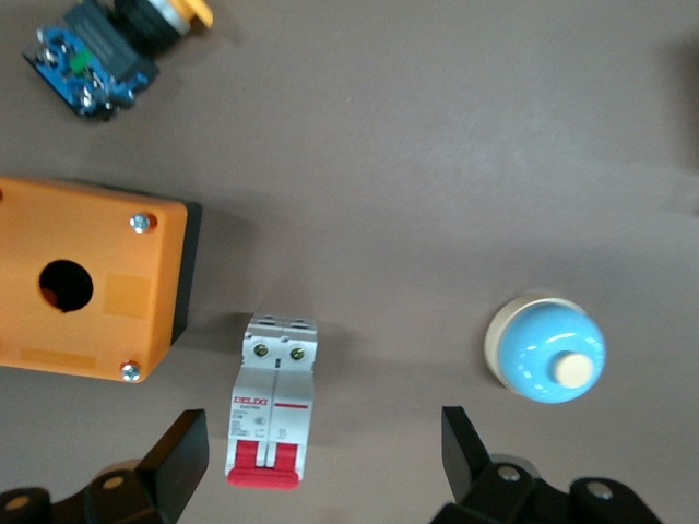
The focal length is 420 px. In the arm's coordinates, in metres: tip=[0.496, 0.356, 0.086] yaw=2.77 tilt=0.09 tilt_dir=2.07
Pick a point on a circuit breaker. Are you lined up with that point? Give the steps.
Circuit breaker: pixel (270, 403)
Spot straight below the gripper: (322, 339)
Error right in the picture ≈ -0.024 m
Error up in the picture ≈ -0.005 m
Picture right, in the arm's axes = (cos(yaw), sin(yaw)) = (cos(2.77), sin(2.77)) = (-0.932, 0.363)
Picture up, in the arm's axes = (-sin(yaw), cos(yaw)) = (-0.363, -0.932)
Move = error right × picture right + error up × picture up = -0.024 × (-0.932, 0.363) + (-0.005) × (-0.363, -0.932) = (0.024, -0.004) m
Goal = tip + move = (0.496, 0.356) + (0.024, -0.004) = (0.520, 0.352) m
Distance to move = √(0.024² + (-0.004)²) = 0.024 m
Lined up (within 0.02 m)? 0.024 ≥ 0.02, so no
